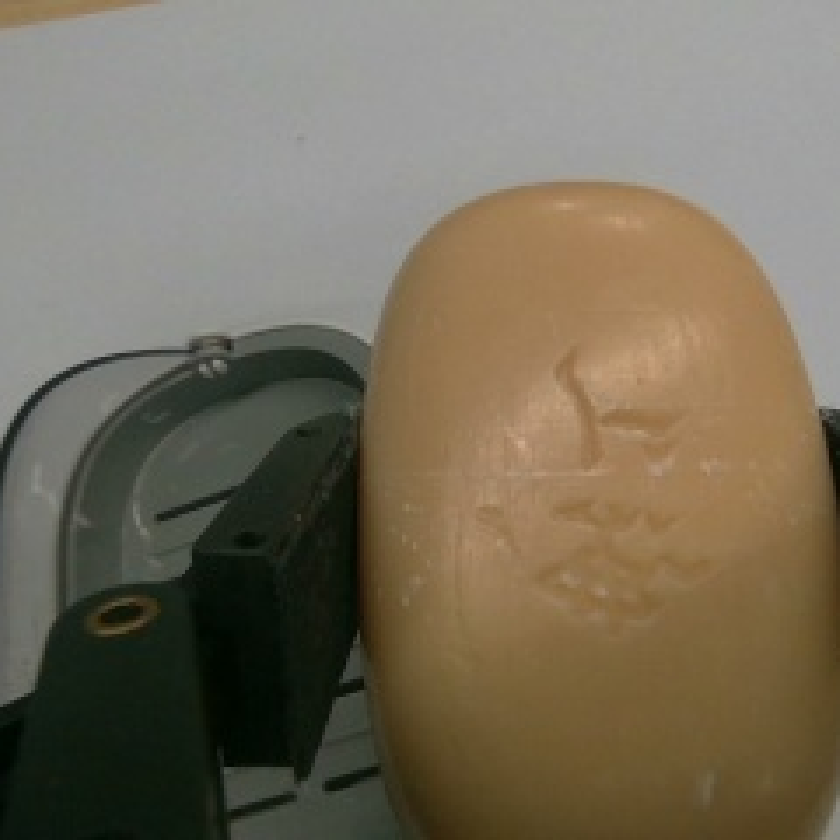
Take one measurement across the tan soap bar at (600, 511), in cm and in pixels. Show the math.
Actual size ≈ 5.2 cm
Edge pixels: (362, 511), (834, 511)
Apparent size = 834 - 362 = 472 px
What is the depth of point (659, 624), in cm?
7.5
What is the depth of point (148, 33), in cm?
28.5
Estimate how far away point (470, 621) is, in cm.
7.6
